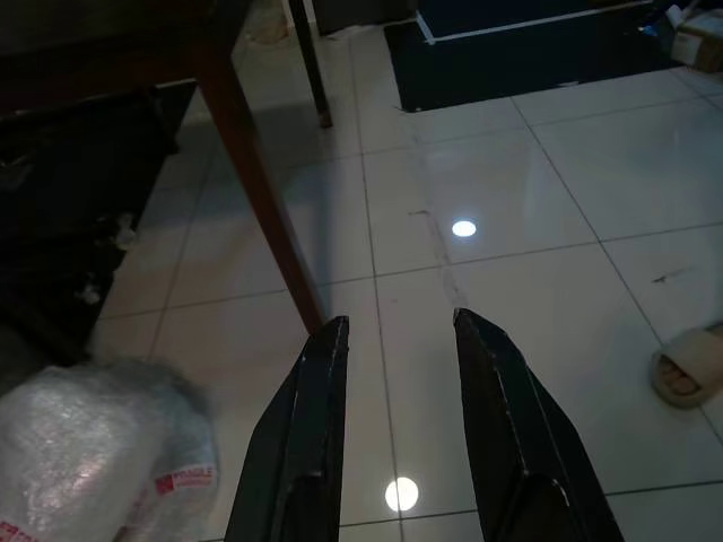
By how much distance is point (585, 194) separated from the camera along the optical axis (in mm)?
1236

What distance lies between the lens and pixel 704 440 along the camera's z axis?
80.6cm

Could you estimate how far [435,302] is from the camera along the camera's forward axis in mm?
1069

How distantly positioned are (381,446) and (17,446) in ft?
1.862

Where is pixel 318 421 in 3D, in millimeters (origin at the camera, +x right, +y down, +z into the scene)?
(-8, 24, 74)

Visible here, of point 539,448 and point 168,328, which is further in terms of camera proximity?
point 168,328

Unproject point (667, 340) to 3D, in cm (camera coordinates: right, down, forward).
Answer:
(60.6, 13.6, 93.0)

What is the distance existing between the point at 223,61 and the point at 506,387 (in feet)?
2.016

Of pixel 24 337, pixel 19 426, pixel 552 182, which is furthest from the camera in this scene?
pixel 552 182

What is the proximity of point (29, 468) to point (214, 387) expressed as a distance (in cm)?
38.4

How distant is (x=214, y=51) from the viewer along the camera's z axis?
568mm

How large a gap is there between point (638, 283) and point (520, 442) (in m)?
1.113

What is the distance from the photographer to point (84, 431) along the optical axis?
0.676 metres

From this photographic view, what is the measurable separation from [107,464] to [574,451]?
2.505 feet

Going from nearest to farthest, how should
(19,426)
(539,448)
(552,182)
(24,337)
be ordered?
(539,448), (19,426), (24,337), (552,182)

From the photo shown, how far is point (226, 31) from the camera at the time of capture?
59.0 centimetres

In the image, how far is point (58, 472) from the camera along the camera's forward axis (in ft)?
2.120

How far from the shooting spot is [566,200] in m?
1.230

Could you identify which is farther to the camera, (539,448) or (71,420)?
(71,420)

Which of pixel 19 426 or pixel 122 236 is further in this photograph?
pixel 122 236

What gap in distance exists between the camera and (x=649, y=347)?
0.924 meters

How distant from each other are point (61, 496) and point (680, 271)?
1218 millimetres

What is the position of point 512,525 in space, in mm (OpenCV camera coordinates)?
(23, 40, 74)
